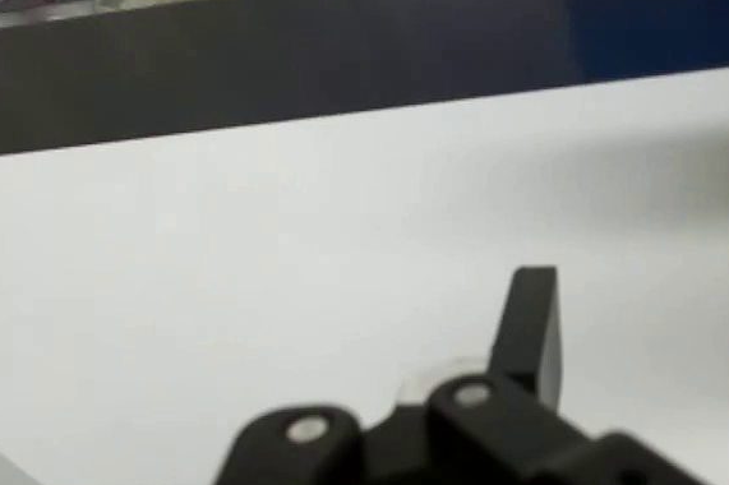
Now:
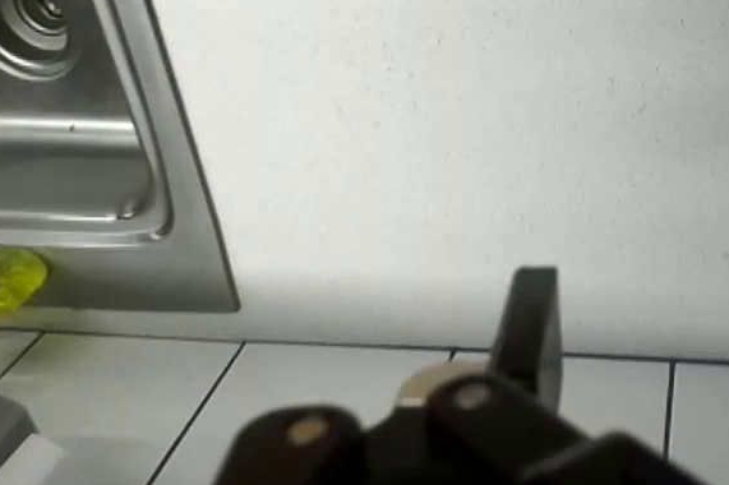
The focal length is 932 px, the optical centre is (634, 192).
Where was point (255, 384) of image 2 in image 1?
hidden
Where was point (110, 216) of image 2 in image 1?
out of view
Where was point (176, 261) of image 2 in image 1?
out of view
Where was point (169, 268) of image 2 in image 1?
out of view
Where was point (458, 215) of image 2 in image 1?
out of view
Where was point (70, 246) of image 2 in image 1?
out of view
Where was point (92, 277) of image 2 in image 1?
out of view
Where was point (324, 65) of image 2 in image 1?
out of view
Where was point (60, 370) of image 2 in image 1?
hidden
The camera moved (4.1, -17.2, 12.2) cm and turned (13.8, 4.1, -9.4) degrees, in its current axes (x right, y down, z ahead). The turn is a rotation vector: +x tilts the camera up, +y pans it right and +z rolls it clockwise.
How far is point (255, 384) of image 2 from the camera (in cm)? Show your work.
In image 1: hidden, so can't triangulate
Depth by eye ~ 83.2 cm
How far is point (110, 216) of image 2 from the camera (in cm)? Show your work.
In image 1: out of view, so can't triangulate
Depth by eye ~ 83.3 cm
